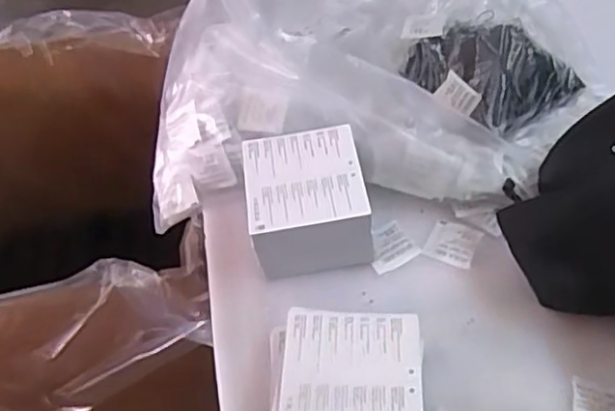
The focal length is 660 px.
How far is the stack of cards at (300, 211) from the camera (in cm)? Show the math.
Endpoints: (293, 133), (316, 273)
True span ~ 11.4 cm
Span in pixels = sqrt((316 - 293)**2 + (273 - 133)**2) = 142 px
Distance = focal length * true span / span in pixels = 660 * 11.4 / 142 = 53.0 cm
